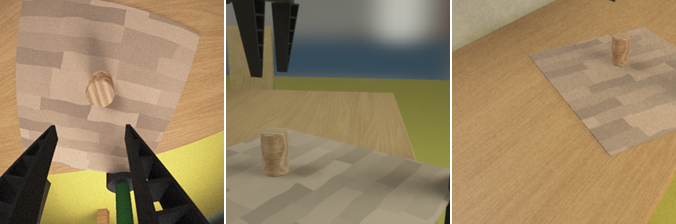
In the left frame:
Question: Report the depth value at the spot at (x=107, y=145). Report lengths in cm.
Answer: 31.3 centimeters.

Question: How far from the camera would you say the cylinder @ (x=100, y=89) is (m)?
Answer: 0.184 meters.

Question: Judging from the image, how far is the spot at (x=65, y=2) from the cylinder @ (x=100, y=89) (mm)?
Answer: 159 millimeters.

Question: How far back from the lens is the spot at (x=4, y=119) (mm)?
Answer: 275 millimeters.

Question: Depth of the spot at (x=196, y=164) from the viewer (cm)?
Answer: 133.8 centimeters.

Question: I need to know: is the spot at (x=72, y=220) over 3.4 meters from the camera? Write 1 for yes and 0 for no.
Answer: 0

